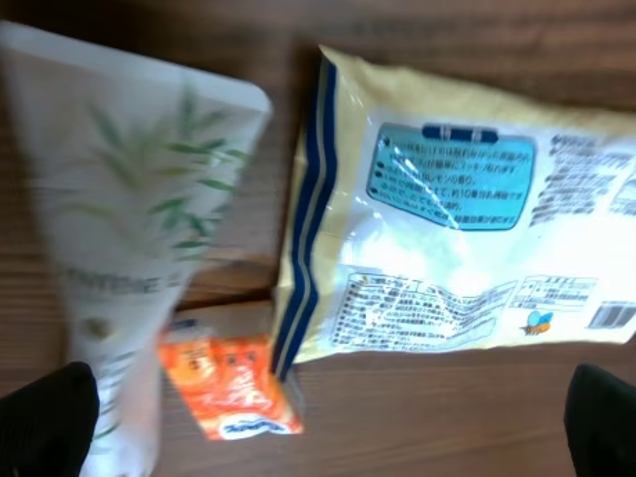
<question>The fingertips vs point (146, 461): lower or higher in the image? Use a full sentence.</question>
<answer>In the image, the fingertips appear higher than point (146, 461).</answer>
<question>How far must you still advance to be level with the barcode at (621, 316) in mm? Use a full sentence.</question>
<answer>The axial distance from the jaws to the barcode at (621, 316) is 113mm.</answer>
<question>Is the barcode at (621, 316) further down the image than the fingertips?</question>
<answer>No.</answer>
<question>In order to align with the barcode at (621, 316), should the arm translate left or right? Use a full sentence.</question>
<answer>The side of the gripper that the barcode at (621, 316) is on is the right.</answer>
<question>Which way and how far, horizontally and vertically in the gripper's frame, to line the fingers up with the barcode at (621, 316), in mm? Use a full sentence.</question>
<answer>To line the gripper up with the barcode at (621, 316) in its own frame, it should move 151mm right and 67mm down.</answer>
